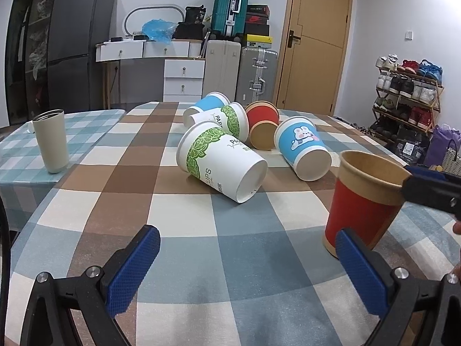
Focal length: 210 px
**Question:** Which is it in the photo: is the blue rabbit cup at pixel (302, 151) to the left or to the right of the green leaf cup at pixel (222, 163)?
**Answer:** right

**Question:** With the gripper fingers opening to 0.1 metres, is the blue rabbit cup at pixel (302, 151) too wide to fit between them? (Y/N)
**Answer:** N

